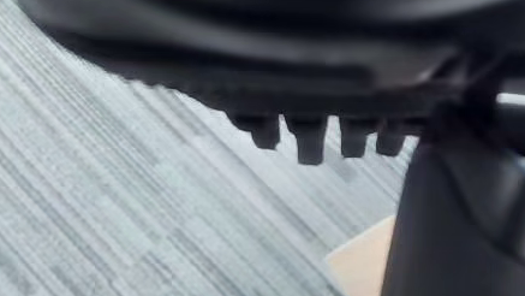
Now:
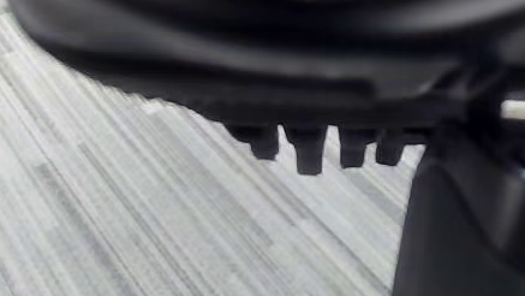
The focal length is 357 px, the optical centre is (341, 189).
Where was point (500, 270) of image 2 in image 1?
on the gripper
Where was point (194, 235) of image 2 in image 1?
[51, 148]
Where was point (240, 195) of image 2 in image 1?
[115, 103]
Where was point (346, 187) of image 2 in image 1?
hidden
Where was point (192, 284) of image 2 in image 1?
[50, 207]
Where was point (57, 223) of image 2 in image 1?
out of view
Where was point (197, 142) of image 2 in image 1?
hidden
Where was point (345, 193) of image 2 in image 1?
hidden
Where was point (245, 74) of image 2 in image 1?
on the gripper
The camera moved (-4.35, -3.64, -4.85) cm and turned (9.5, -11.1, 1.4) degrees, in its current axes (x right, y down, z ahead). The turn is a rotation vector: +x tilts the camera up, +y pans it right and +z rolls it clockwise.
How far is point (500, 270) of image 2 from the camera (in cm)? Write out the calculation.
In image 1: it moves with the camera, so can't triangulate
Depth: about 4.7 cm
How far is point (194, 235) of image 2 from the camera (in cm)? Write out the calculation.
In image 1: (51, 148)
Lens distortion: small
With the camera's turn undone = (51, 148) rotated by (-9.5, 11.1, -1.4) degrees = (152, 214)
Parallax in x = 152 - 194 = -42 px
Pixels from centre = 152 - 341 = -189 px
Depth = (focal length * move right - pixels from centre * move ahead) / parallax = (357 * (-4.35) - (-189) * (-4.85)) / (-42) = (-1552.95 - 916.65) / (-42) = -2469.6 / (-42) = 58.8 cm
